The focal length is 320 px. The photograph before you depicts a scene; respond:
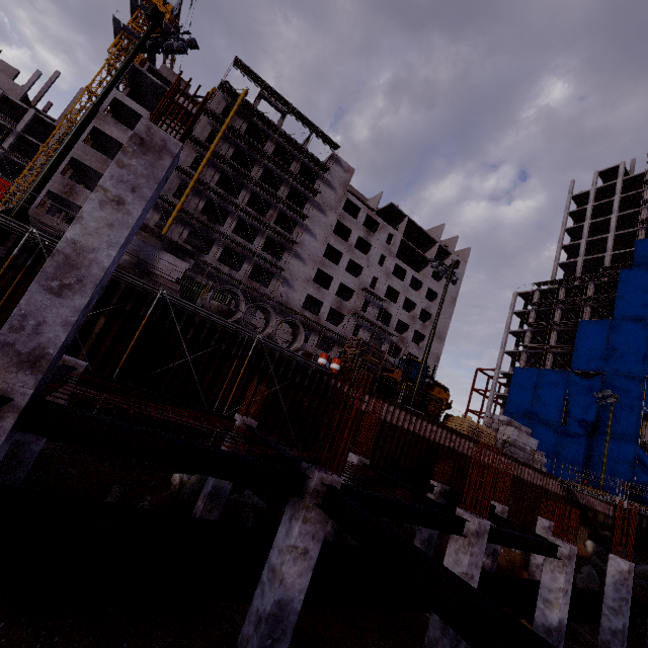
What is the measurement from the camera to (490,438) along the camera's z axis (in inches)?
1003

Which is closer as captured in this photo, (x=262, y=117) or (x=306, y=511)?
(x=306, y=511)

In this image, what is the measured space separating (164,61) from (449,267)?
70.6m

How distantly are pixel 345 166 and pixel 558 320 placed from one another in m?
42.2

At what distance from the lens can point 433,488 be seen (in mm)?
14766

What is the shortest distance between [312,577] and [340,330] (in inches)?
1507

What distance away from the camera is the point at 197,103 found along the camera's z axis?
137 ft

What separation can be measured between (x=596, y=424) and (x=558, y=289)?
24.6 m

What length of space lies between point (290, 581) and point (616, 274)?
62892 mm

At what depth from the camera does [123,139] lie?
33562 mm

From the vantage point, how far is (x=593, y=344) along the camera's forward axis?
45.8 metres

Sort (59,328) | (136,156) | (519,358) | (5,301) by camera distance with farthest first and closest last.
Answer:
(519,358), (5,301), (136,156), (59,328)

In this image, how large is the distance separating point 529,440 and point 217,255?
36292 mm

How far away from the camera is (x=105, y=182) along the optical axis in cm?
449

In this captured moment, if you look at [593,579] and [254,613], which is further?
[593,579]

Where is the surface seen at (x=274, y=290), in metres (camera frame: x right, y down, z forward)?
(-6.25, -4.32, 41.25)

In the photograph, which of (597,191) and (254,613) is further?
(597,191)

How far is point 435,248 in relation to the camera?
187ft

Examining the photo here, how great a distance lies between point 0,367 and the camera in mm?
3871

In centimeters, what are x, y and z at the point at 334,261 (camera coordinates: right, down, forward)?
(169, -989, 5144)

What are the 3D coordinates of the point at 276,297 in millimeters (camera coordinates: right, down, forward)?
(-6008, -3424, 41344)

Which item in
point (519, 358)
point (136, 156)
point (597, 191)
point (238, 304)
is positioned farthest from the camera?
point (597, 191)

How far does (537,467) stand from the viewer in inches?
1096
